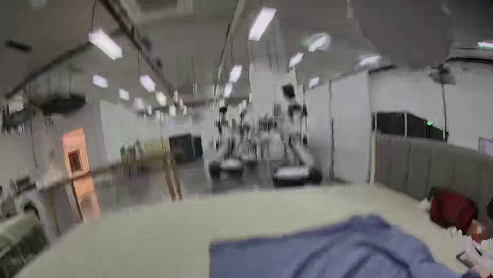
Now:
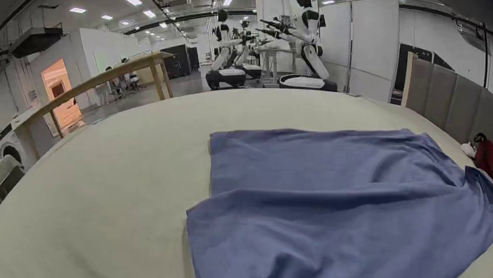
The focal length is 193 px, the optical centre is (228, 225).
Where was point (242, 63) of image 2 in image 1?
[240, 154]
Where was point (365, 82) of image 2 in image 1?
[347, 161]
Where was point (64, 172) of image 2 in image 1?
[106, 251]
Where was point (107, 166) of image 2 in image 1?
[144, 256]
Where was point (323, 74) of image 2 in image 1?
[308, 162]
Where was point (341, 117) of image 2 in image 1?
[304, 217]
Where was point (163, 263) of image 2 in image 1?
out of view
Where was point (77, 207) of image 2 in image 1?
out of view
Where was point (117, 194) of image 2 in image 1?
[156, 276]
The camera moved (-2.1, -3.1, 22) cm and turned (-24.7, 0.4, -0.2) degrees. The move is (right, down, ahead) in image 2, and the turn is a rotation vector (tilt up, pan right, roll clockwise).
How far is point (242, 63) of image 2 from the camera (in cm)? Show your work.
Same point in image 1: (240, 154)
Lens distortion: too large to triangulate
Estimated depth ≈ 348.3 cm
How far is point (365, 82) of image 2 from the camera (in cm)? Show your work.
Same point in image 1: (347, 161)
Lens distortion: too large to triangulate
Estimated depth ≈ 182.4 cm
